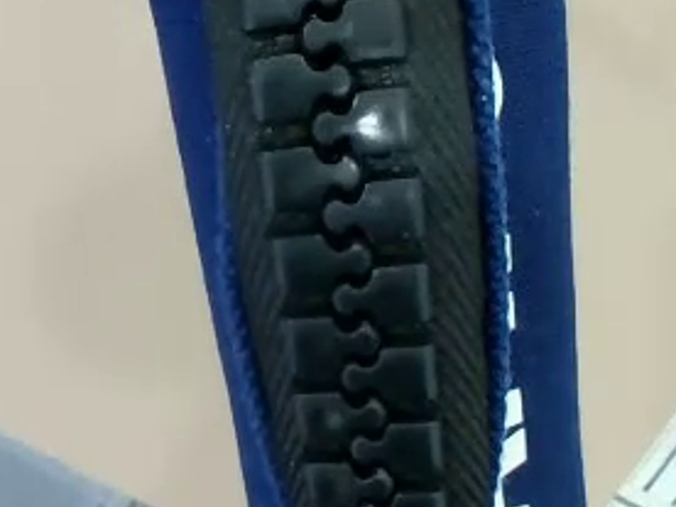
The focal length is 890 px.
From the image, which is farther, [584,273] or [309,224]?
[584,273]

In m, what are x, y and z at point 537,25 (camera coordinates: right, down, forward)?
(0.033, -0.038, 0.142)

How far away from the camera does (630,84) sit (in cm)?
41.1

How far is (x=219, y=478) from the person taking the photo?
0.462 metres

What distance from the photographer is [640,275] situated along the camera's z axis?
0.438 m

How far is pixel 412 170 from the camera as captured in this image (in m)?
0.071

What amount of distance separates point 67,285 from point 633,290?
287 millimetres

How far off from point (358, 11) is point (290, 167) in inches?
0.54

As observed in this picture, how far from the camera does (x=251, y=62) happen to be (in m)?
0.070

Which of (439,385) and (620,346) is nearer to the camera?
(439,385)

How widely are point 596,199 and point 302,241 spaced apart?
377mm

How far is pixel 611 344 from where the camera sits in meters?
0.448

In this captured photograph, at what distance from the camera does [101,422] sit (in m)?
0.452

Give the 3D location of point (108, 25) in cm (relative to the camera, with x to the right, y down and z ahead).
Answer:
(-10.6, -10.6, 39.6)

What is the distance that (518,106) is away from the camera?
0.144 meters

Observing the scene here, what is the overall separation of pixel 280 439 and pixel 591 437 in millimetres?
415

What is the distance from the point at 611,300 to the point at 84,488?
46.85 inches

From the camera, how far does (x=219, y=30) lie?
71mm

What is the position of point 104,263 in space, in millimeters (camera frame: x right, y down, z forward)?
(-115, 4, 428)

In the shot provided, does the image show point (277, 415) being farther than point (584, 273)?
No
